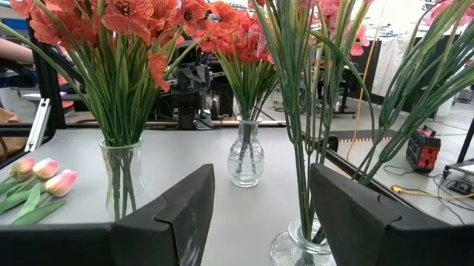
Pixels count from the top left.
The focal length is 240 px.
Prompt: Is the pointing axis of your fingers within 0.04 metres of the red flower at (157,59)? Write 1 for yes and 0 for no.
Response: 0

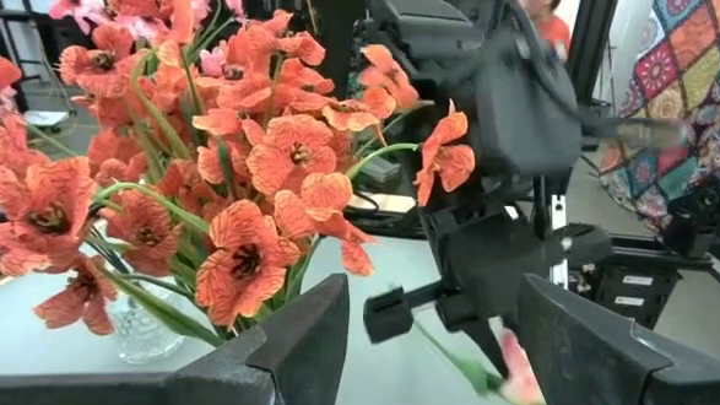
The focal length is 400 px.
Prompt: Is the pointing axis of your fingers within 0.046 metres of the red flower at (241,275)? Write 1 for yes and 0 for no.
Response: 0

